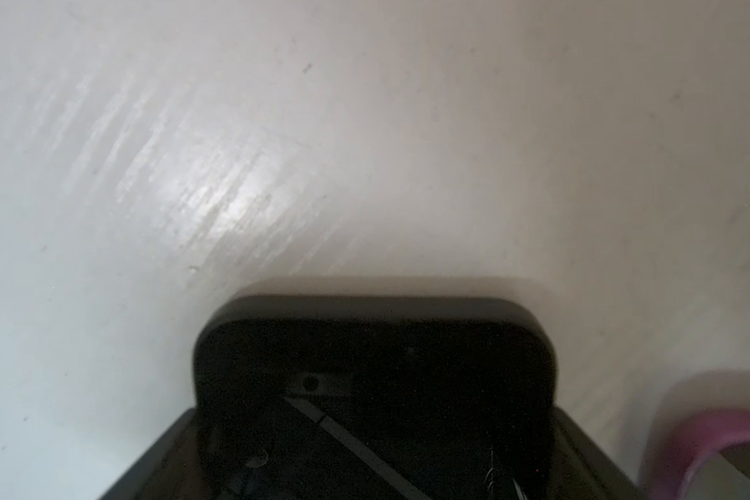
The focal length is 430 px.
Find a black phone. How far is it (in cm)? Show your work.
Pixel: (433, 475)
Edges: (200, 438), (551, 438)
Span in the image = 551 - 200 = 351 px
Physical span ~ 7.1 cm
Distance = focal length * physical span / span in the image = 430 * 7.1 / 351 = 8.7 cm
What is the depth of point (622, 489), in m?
0.07
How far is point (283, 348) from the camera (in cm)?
8.3
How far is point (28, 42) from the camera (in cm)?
7.6
